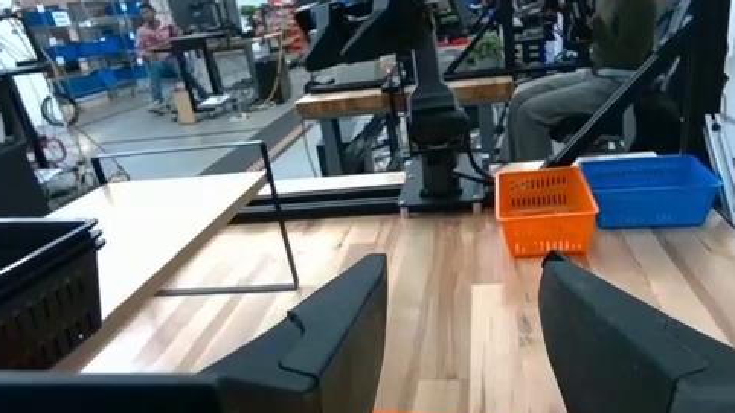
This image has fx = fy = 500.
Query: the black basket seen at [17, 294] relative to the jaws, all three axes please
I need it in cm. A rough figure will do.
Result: left 21 cm, down 7 cm, forward 11 cm
